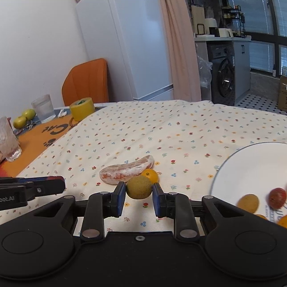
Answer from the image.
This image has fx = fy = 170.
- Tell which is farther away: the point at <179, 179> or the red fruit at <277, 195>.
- The point at <179, 179>.
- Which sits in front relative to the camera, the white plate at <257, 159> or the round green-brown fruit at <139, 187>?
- The round green-brown fruit.
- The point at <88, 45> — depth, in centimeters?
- Around 106.7cm.
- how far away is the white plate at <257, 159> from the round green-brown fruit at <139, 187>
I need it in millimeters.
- Around 169mm.
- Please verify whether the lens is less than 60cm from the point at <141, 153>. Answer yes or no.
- Yes.
